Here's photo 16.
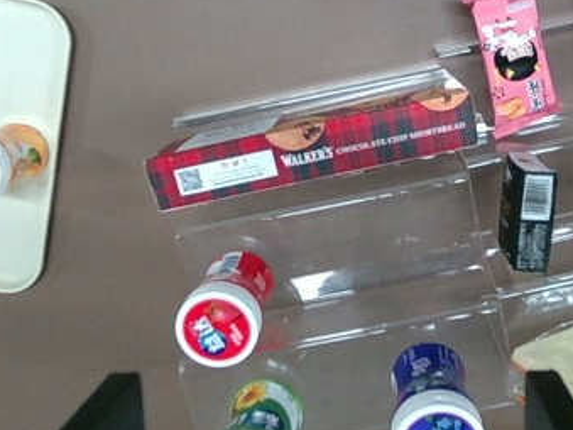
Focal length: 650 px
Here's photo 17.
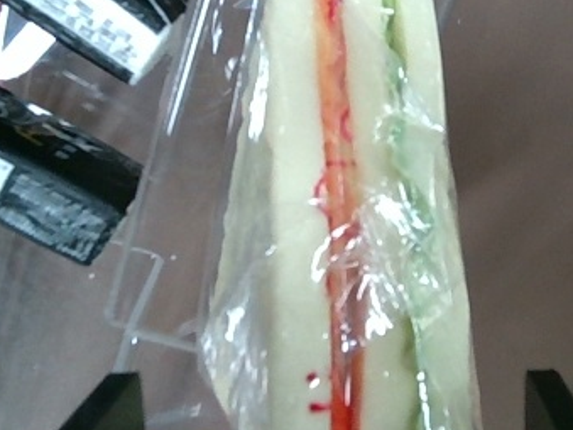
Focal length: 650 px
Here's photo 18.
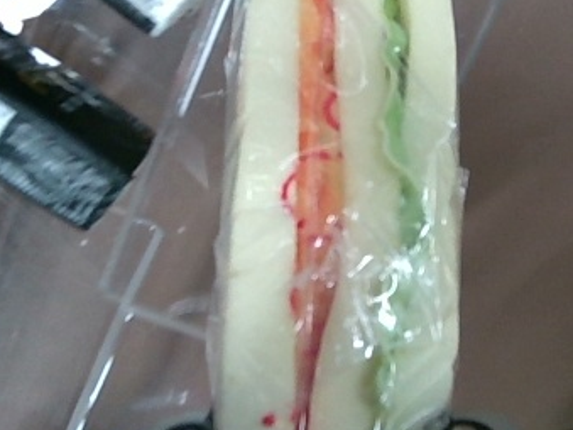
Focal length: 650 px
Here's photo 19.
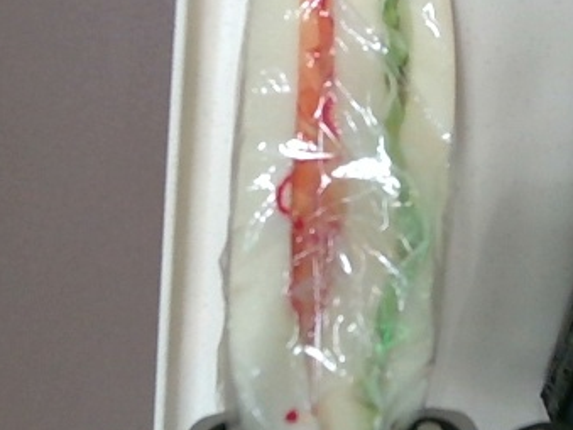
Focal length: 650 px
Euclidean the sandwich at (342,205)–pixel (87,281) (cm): 12
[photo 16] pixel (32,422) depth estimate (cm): 69
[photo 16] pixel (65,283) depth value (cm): 64
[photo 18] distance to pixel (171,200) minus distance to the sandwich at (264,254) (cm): 25
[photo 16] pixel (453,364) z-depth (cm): 43
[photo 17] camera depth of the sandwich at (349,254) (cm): 15
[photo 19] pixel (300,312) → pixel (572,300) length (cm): 11
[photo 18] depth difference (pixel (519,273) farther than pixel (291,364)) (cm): 26
